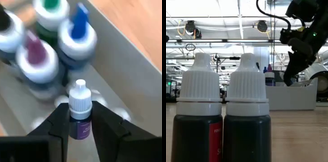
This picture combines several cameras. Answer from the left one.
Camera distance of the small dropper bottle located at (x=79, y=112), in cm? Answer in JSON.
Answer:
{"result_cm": 9.1}
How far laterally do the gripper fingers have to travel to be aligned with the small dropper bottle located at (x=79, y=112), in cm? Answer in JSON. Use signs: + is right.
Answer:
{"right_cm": -0.2}
